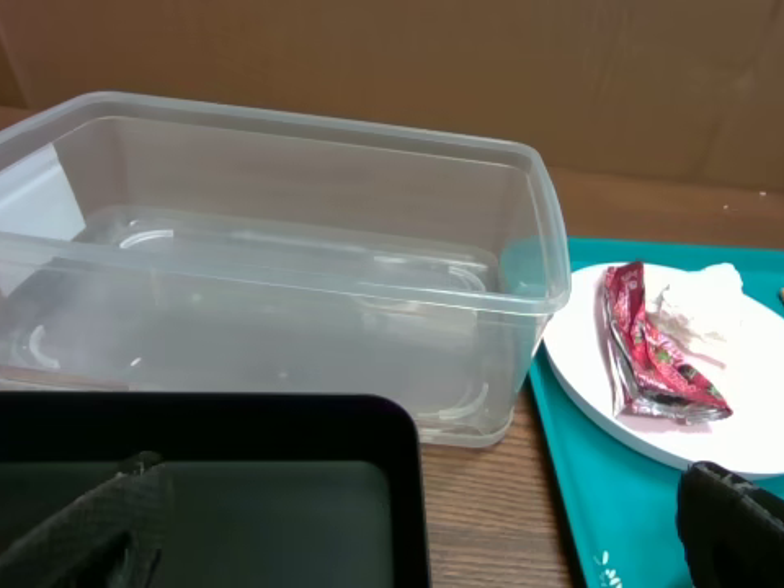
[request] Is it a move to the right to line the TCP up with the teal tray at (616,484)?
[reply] yes
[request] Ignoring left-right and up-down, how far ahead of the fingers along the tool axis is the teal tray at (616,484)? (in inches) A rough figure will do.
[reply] approximately 5in
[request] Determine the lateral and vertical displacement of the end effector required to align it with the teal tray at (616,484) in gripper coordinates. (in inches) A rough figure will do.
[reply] 4in right; 5in down
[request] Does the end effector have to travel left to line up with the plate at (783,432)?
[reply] no
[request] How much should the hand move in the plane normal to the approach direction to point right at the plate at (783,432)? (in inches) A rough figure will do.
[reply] 8in right; 5in down
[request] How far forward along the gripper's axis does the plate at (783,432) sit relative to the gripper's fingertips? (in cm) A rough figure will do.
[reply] approximately 17cm
